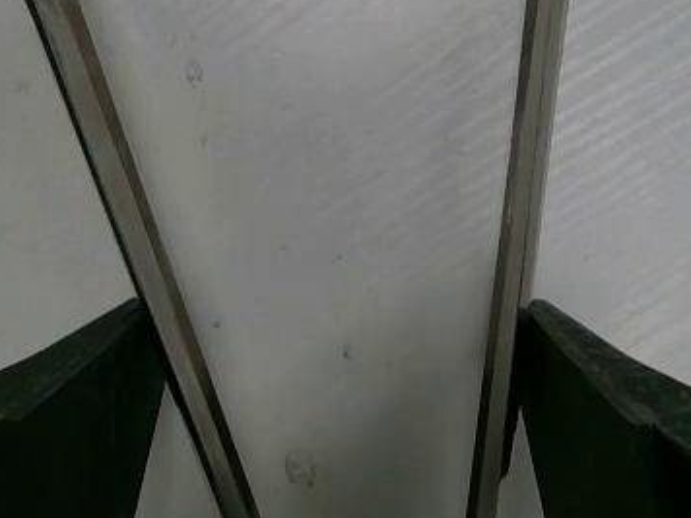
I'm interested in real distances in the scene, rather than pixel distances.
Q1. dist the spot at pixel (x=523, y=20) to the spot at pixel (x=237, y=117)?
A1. 5.8 centimetres.

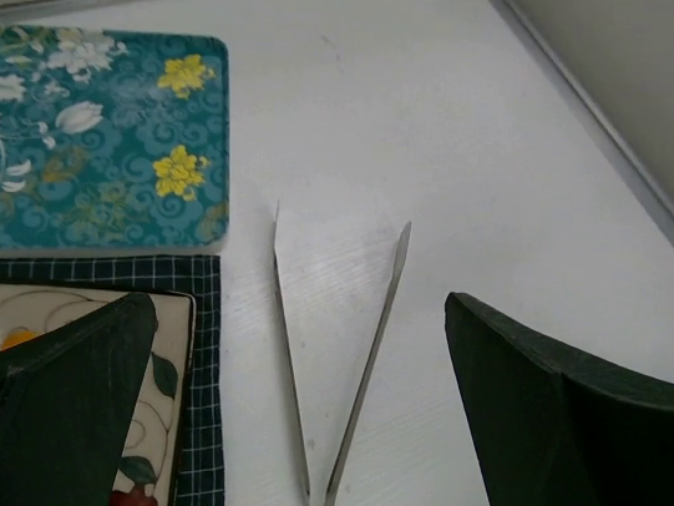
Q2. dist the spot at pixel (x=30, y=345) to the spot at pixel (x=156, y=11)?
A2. 58.8 centimetres.

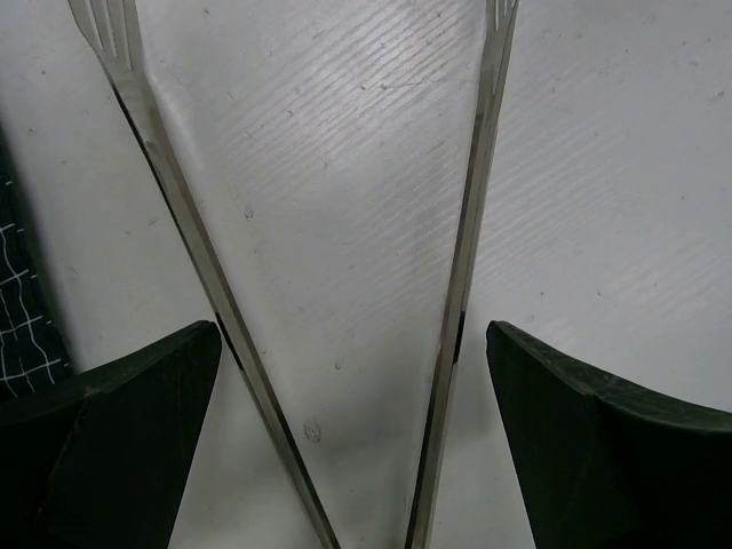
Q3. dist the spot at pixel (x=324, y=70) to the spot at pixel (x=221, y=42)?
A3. 3.7 centimetres.

